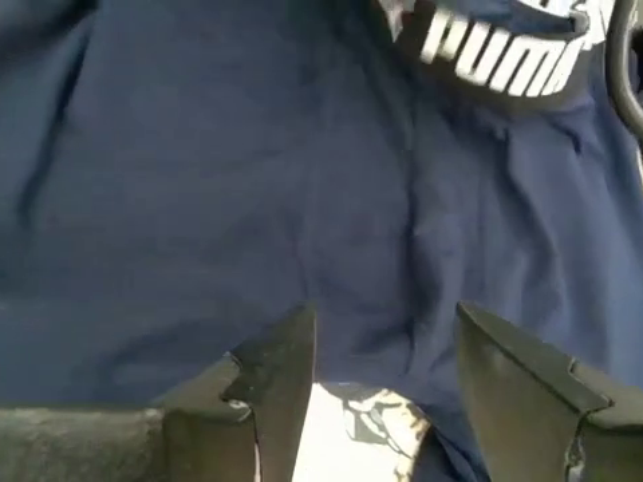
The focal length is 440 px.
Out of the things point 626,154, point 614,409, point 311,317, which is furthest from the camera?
point 626,154

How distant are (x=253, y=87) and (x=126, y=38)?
58mm

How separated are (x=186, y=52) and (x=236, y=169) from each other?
0.061 metres

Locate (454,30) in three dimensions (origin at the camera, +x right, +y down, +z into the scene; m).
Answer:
(0.058, -0.092, 0.188)

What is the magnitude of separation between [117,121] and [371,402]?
155mm

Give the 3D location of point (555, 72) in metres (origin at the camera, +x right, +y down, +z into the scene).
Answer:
(0.108, -0.077, 0.196)

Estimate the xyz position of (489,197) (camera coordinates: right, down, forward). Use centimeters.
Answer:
(8.7, -2.2, 22.2)

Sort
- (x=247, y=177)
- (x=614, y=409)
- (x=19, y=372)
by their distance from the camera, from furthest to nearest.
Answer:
(x=247, y=177), (x=19, y=372), (x=614, y=409)

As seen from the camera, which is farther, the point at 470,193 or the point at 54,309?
the point at 470,193

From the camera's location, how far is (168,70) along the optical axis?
0.630 feet

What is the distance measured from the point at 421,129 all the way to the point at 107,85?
0.476 ft

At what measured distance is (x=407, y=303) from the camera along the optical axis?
7.46 inches

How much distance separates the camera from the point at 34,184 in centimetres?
16.1

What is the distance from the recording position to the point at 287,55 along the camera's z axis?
21.3 cm

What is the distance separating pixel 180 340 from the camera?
6.21 inches

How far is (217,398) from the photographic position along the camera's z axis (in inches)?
2.38

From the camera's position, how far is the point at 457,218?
212 mm

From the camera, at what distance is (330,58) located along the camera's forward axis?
0.720ft

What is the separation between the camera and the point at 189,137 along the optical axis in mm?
185

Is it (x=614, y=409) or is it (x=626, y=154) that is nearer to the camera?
(x=614, y=409)

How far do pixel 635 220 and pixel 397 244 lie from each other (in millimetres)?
152

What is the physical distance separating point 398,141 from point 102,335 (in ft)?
0.512

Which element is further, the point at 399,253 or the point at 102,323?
the point at 399,253
